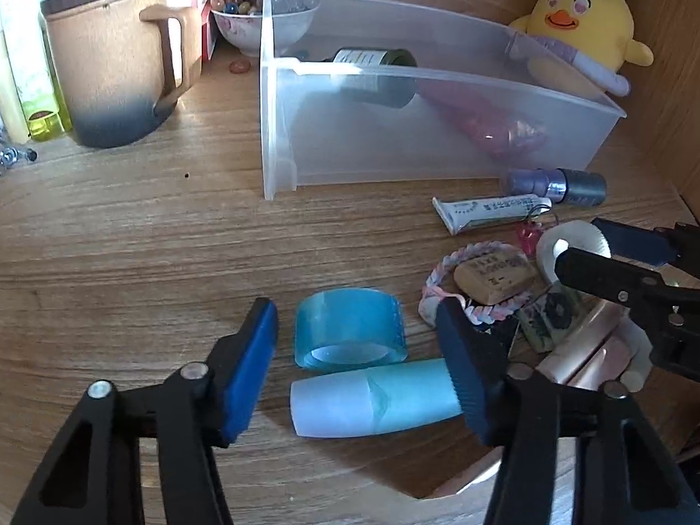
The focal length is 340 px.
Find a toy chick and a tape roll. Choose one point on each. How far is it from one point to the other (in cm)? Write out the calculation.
Toy chick: at (581, 19), depth ≈ 28.4 cm
Tape roll: at (347, 329), depth ≈ 10.1 cm
Offset across the image ≈ 37.6 cm
Depth offset = 28.4 − 10.1 = 18.3 cm
Straight-line distance = √(offset across the image² + depth offset²) = √(37.6² + 18.3²) = 41.8 cm
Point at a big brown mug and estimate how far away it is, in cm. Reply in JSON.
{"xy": [107, 24], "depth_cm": 12.4}
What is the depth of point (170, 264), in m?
0.142
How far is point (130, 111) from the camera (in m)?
0.172
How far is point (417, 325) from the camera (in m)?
0.143
